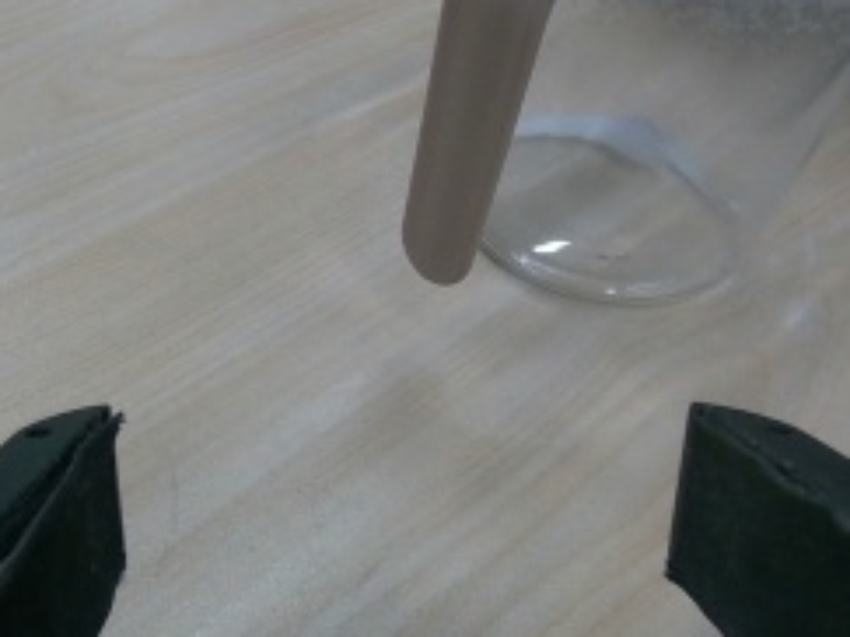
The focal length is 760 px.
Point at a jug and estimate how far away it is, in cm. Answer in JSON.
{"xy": [613, 155], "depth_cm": 20.1}
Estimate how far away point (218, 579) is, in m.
0.140
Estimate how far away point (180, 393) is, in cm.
16.4
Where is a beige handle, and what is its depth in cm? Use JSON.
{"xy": [484, 8], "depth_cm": 11.6}
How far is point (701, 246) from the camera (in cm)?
19.7
